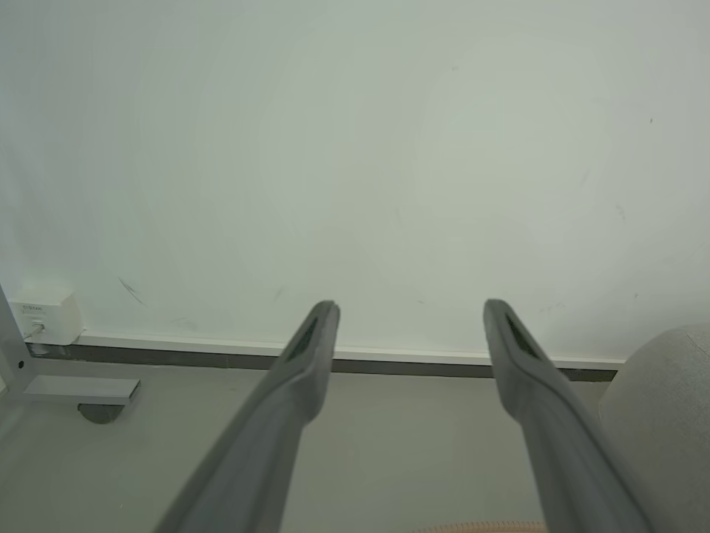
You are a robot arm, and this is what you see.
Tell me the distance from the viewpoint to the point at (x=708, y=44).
19.3 inches.
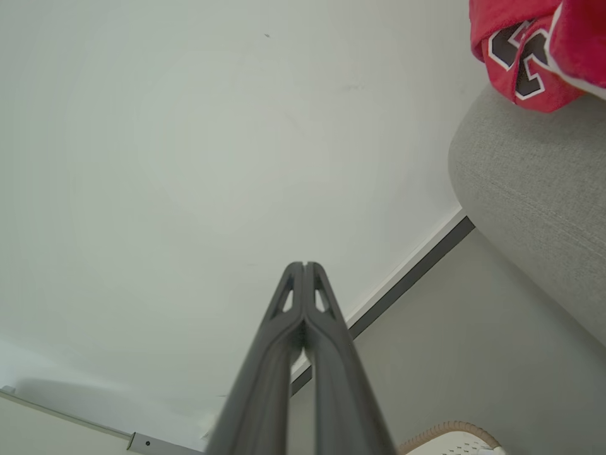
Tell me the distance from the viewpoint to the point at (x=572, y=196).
8.4 inches.
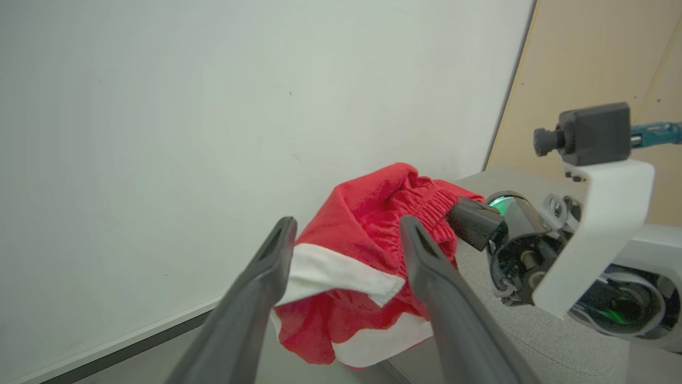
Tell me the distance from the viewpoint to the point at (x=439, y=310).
2.8 inches.
